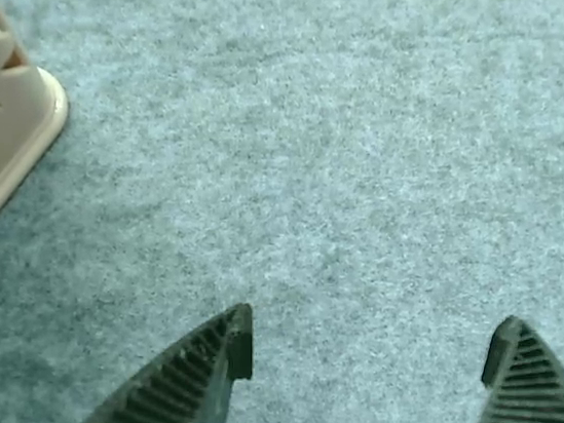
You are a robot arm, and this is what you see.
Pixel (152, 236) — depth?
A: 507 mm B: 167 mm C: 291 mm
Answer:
B: 167 mm
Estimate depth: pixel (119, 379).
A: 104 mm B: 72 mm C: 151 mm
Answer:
C: 151 mm
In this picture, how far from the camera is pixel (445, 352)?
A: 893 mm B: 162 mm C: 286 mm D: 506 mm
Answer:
B: 162 mm
